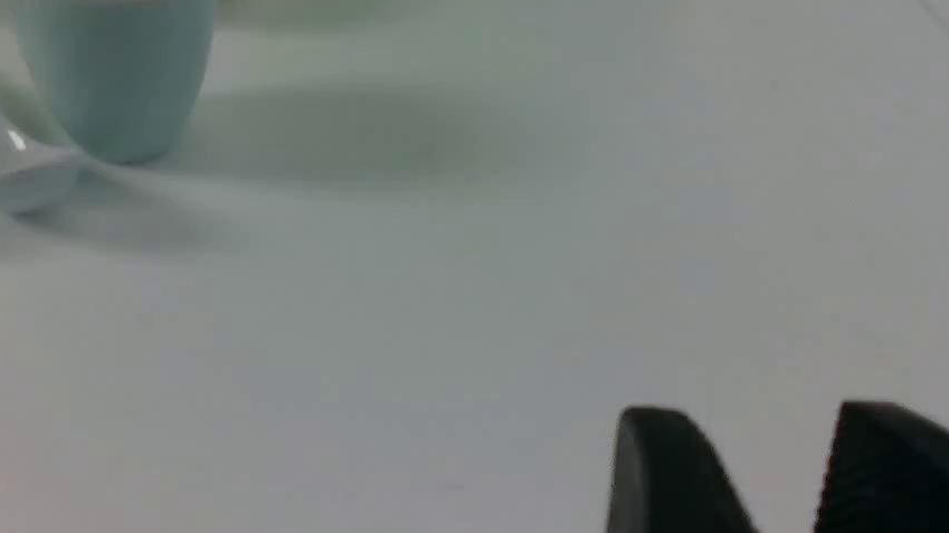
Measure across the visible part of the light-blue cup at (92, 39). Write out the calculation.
Physical span ≈ 6.6 cm
Edge pixels: (19, 44), (212, 33)
Span in the image = √((212 − 19)² + (44 − 33)²) = 193 px
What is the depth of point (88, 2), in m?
0.331
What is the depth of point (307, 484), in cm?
27.6
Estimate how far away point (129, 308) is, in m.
0.323
